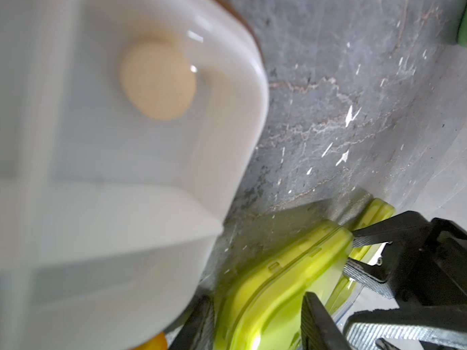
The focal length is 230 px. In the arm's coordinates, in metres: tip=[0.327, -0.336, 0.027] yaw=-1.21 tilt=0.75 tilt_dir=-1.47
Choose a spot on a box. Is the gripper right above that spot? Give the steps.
Box: pixel (259, 320)
Where the gripper would land: (256, 309)
Error right in the picture ≈ -0.004 m
Error up in the picture ≈ 0.008 m (measured parallel to the ground, though from here the point appears below the landing spot)
Picture right, in the arm's axes = (cos(yaw), sin(yaw)) = (cos(-1.21), sin(-1.21)) = (0.353, -0.936)
Picture up, in the arm's axes = (-sin(yaw), cos(yaw)) = (0.936, 0.353)
Move = error right × picture right + error up × picture up = -0.004 × (0.353, -0.936) + 0.008 × (0.936, 0.353) = (0.006, 0.007) m
Target = tip + move = (0.327, -0.336) + (0.006, 0.007) = (0.333, -0.329) m
Length of the move = √(0.006² + 0.007²) = 0.009 m
Lined up (within 0.02 m)? 0.009 < 0.02, so yes
